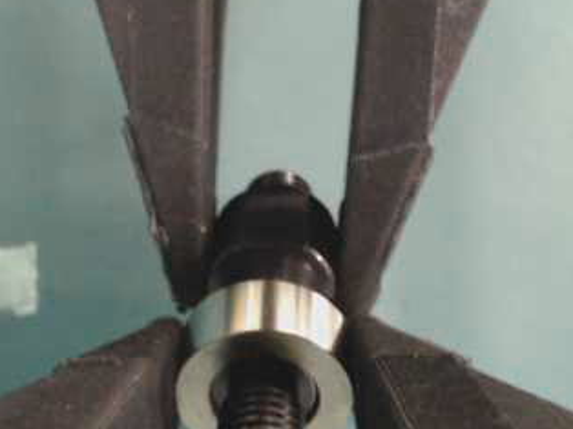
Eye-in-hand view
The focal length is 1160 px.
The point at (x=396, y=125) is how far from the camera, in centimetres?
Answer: It's about 12.8cm away.
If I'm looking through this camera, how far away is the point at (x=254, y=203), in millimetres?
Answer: 137mm from the camera.
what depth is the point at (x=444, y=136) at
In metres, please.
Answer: Depth: 0.236m.
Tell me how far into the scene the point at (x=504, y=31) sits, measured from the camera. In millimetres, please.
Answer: Somewhere near 258mm.
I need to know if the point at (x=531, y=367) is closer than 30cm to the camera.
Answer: yes
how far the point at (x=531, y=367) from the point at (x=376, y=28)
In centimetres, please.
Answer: My estimate is 10.5cm.
